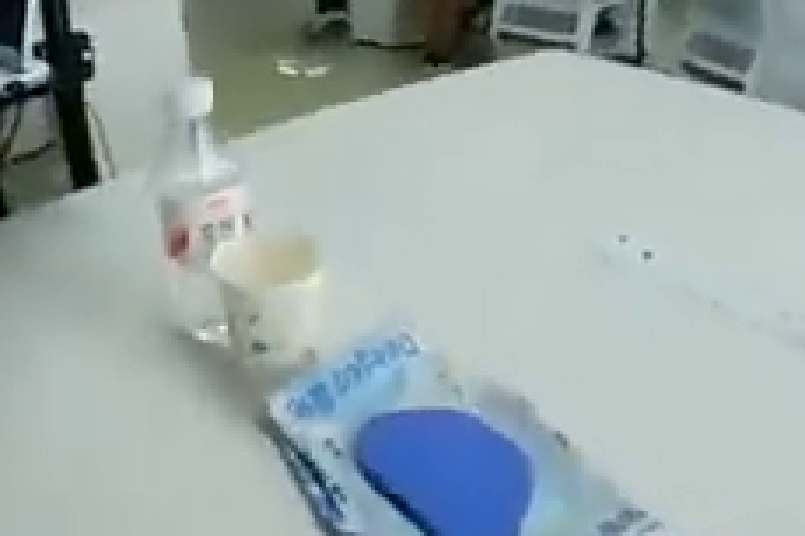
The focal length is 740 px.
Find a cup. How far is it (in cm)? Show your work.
Position in the image: (267, 271)
Endpoints: (267, 232), (267, 373)
Apparent size = 373 − 232 = 141 px
True size ≈ 8.8 cm
Distance from the camera = focal length × true size / apparent size = 740 × 8.8 / 141 = 46.2 cm
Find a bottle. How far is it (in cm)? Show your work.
Position in the image: (197, 180)
Endpoints: (158, 215), (245, 205)
Apparent size = √((245 − 158)² + (215 − 205)²) = 88 px
True size ≈ 5.8 cm
Distance from the camera = focal length × true size / apparent size = 740 × 5.8 / 88 = 48.8 cm
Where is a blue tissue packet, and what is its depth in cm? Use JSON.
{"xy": [432, 471], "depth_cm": 37.9}
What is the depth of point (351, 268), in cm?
59.3
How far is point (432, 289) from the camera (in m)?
0.562
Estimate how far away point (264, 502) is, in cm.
38.0
